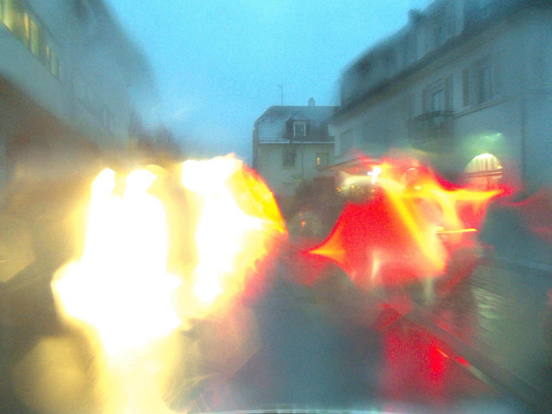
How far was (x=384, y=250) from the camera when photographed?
9.95 m

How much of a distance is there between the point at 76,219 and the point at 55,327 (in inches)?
240

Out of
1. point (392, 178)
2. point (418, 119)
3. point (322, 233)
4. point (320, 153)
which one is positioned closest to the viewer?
point (322, 233)

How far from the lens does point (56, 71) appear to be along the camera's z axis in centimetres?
1937

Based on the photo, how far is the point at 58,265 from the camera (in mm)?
14085

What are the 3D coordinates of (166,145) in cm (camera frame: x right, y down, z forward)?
(-893, -475, 4544)

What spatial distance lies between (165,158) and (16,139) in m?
26.3

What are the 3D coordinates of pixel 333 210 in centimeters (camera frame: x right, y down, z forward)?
(199, 10, 1921)

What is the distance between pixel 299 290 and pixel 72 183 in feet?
59.9

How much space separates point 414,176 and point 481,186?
7309 millimetres

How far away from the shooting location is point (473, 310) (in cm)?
762

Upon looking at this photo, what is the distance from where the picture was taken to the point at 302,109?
53861 millimetres

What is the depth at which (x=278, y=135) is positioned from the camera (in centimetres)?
5133

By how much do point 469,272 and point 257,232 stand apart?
72.7ft

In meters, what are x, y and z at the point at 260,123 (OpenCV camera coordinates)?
(-1.46, -7.44, 52.20)

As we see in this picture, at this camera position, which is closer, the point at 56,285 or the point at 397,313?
the point at 397,313

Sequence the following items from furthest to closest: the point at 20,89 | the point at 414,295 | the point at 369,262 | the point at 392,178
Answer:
1. the point at 392,178
2. the point at 20,89
3. the point at 369,262
4. the point at 414,295

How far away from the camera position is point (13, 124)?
1649 centimetres

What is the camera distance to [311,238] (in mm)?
19204

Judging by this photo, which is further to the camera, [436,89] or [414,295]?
[436,89]

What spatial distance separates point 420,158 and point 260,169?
25.6 m

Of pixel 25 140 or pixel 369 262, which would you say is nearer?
pixel 369 262

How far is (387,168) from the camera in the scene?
30.0 metres
